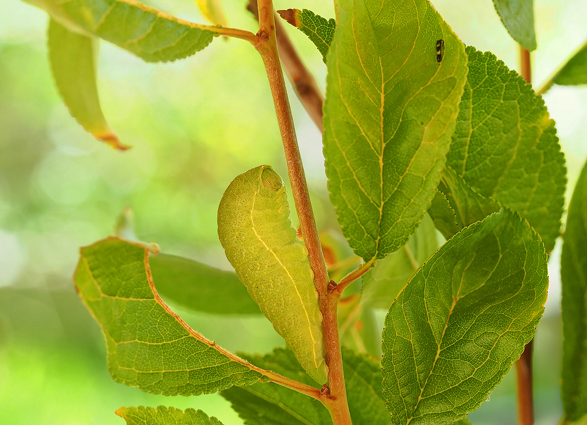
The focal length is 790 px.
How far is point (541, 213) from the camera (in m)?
0.138
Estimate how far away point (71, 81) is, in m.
0.175
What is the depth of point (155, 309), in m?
0.127
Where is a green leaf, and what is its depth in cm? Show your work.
Pixel: (510, 145)
Edges: (467, 47), (550, 249)
Size in pixels = sqrt((550 - 467)^2 + (249 - 47)^2) = 218 px
Physical size ≈ 3.7 cm
Depth = focal length * physical size / size in pixels = 790 * 3.7 / 218 = 13.4 cm
